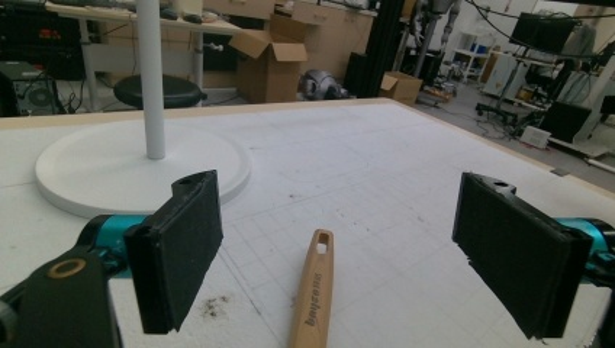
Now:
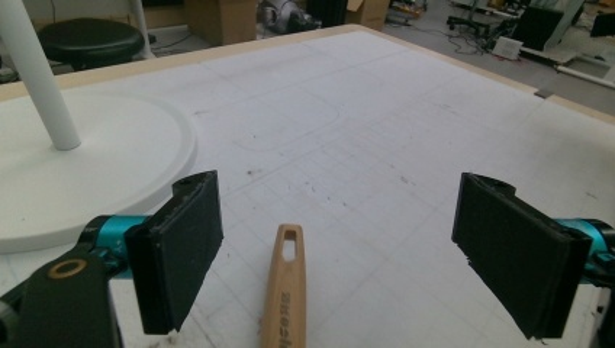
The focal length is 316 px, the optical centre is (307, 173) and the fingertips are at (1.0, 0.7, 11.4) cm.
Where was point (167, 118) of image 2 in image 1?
[229, 148]
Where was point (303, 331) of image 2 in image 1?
[329, 304]
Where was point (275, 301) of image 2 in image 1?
[309, 279]
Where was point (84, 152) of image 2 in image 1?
[167, 163]
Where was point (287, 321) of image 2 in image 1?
[318, 292]
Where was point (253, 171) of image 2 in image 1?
[294, 195]
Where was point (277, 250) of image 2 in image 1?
[312, 245]
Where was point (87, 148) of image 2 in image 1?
[169, 160]
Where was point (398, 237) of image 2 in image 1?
[411, 259]
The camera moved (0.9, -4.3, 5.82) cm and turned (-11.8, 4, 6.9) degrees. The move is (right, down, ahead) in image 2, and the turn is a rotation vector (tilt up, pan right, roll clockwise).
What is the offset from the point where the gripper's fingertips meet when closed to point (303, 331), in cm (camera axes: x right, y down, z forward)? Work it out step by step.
Same point in image 1: (329, 304)
Lens distortion: small
Without the rotation = (329, 304) rotated by (11.8, -4, -6.9) degrees = (317, 231)
Shift in y = 231 - 331 = -100 px
Pixels from centre = 231 - 173 = 58 px
Depth = (focal length * move down - pixels from centre * move ahead) / shift = (316 * (-4.3) - 58 * 5.82) / (-100) = (-1358.8 - 337.56) / (-100) = -1696.36 / (-100) = 17.0 cm
Right of the camera = (x - centre x) * depth / focal length = (303 - 307) * 17.0 / 316 = -0.2 cm
Down from the camera = (y - centre y) * depth / focal length = (331 - 173) * 17.0 / 316 = 8.5 cm
From the fingertips = (right, down, depth) - fingertips = (-0.2, 8.5, 17.0) - (1.0, 0.7, 11.4) = (-1.2, 7.8, 5.6) cm
Is that point where the fingertips would close? no
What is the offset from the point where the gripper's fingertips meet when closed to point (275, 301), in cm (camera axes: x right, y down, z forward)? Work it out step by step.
Same point in image 1: (309, 279)
Lens distortion: small
Without the rotation = (309, 279) rotated by (11.8, -4, -6.9) degrees = (296, 211)
Shift in y = 211 - 301 = -90 px
Pixels from centre = 211 - 173 = 38 px
Depth = (focal length * move down - pixels from centre * move ahead) / shift = (316 * (-4.3) - 38 * 5.82) / (-90) = (-1358.8 - 221.16) / (-90) = -1579.96 / (-90) = 17.6 cm
Right of the camera = (x - centre x) * depth / focal length = (275 - 307) * 17.6 / 316 = -1.8 cm
Down from the camera = (y - centre y) * depth / focal length = (301 - 173) * 17.6 / 316 = 7.1 cm
From the fingertips = (right, down, depth) - fingertips = (-1.8, 7.1, 17.6) - (1.0, 0.7, 11.4) = (-2.8, 6.4, 6.2) cm
Is that point where the fingertips would close? no
